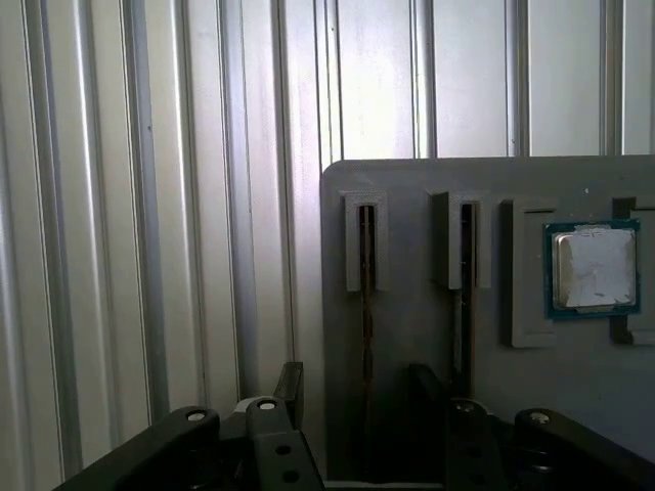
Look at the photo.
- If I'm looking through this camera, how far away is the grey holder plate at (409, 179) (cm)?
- 16.1cm
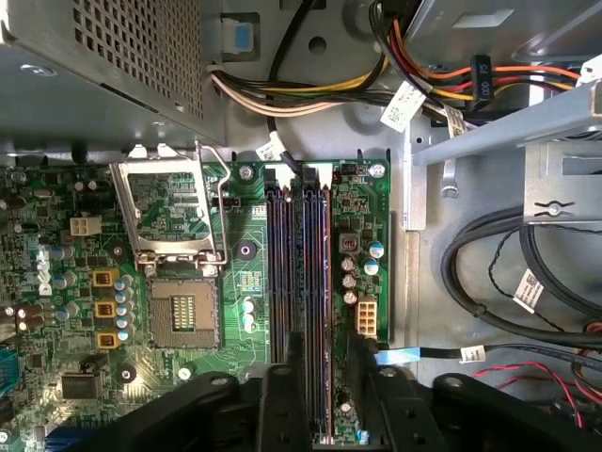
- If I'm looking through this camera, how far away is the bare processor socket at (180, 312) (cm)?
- 21.6cm
